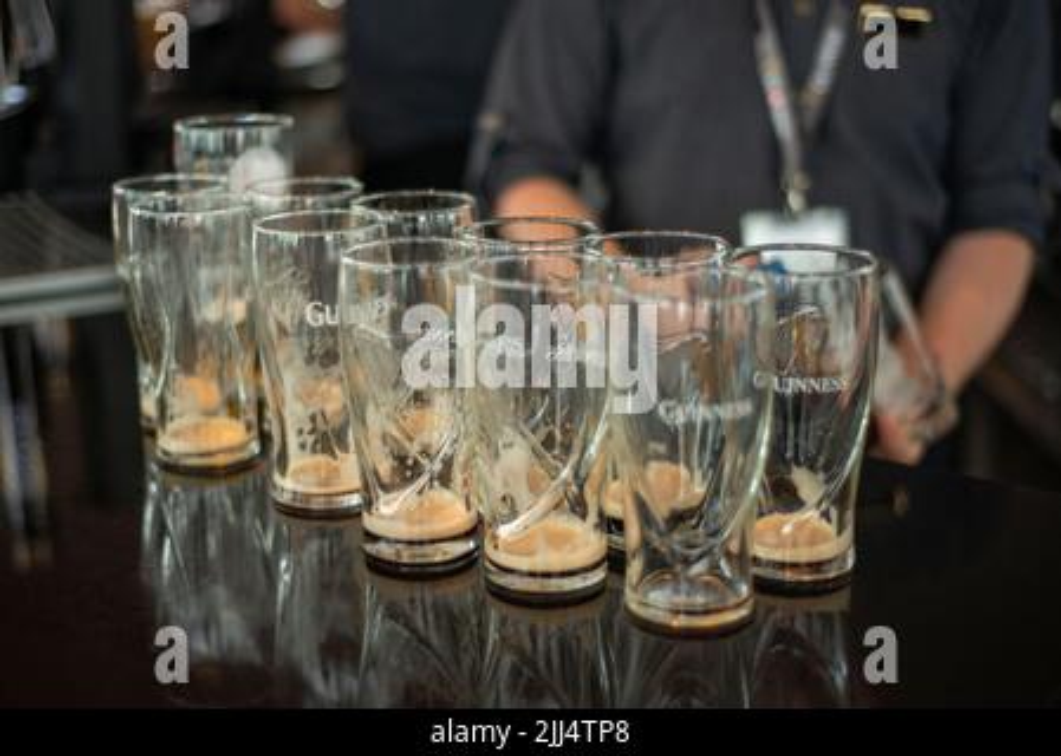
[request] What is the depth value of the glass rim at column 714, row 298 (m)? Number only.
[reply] 1.22
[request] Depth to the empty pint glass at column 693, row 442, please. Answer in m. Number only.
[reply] 1.24
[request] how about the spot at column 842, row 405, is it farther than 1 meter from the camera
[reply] Yes
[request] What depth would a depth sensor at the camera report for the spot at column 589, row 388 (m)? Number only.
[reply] 1.27
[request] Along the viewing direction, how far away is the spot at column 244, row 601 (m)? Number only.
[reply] 1.30
